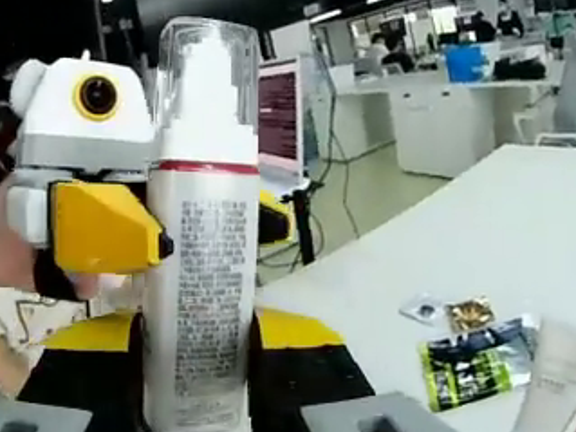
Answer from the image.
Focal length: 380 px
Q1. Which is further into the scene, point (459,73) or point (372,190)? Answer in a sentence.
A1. Between point (459,73) and point (372,190), the greater distance from the camera belongs to point (372,190).

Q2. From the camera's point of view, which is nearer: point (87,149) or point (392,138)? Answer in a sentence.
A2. Between point (392,138) and point (87,149), the nearer to the camera turns out to be point (87,149).

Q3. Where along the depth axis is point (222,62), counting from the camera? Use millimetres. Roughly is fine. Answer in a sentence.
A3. In camera coordinates, point (222,62) has a depth of 86 millimeters.

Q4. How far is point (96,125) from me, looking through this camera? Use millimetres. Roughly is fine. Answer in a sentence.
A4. The estimated depth of point (96,125) from the camera is 178 millimeters.

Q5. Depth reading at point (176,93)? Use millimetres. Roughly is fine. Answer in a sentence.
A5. Relative to the camera, point (176,93) sits at a depth of 83 millimeters.

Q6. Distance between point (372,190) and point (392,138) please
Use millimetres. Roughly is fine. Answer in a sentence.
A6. A string stretched from point (372,190) to point (392,138) would measure 1190 millimeters.

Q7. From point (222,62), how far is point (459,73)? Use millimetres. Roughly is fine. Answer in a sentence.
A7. distance from point (222,62) to point (459,73) is roughly 2882 millimeters

